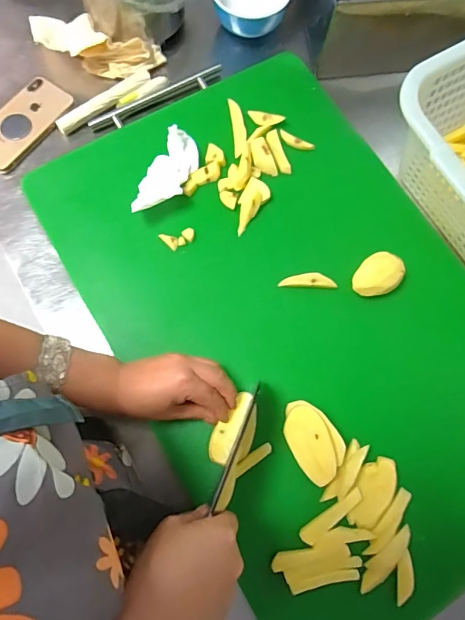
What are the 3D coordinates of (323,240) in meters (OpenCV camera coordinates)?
(0.111, -0.085, 0.535)

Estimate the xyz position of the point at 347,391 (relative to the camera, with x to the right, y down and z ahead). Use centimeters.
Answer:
(12.6, 9.0, 47.9)

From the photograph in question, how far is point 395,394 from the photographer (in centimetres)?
47.5

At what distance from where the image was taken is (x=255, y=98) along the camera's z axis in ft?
1.89

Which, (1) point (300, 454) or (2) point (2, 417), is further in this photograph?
(1) point (300, 454)

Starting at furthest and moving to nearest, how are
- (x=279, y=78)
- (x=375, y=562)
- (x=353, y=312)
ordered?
(x=279, y=78)
(x=353, y=312)
(x=375, y=562)

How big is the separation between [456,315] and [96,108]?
517 mm

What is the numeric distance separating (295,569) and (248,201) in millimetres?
396

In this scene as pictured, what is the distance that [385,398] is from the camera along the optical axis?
1.560 feet

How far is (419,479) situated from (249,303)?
0.26 m

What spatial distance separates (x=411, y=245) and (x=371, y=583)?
14.58 inches

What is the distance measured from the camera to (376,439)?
46.5 cm

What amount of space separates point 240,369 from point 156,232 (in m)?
0.19

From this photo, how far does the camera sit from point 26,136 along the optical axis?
561mm

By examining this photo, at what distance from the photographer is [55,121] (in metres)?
0.57

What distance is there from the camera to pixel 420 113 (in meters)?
0.43

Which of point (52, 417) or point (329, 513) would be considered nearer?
point (52, 417)

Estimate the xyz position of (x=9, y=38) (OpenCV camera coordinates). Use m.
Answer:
(-0.318, -0.386, 0.622)

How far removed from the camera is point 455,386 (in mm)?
480

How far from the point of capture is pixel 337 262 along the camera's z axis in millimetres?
520

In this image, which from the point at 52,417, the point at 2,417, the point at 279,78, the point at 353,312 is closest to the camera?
the point at 2,417

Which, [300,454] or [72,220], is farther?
[72,220]

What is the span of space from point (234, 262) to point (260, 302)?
5.7cm
